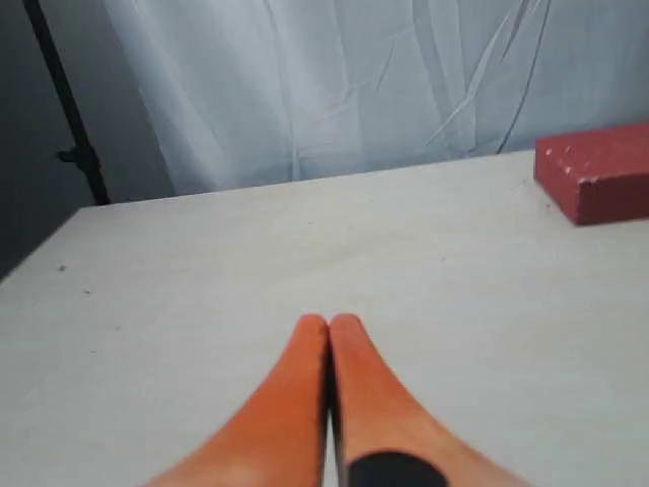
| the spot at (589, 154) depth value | 522 mm. |
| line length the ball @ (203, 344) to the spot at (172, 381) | Not in view. |
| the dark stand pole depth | 728 mm. |
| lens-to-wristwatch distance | Not in frame. |
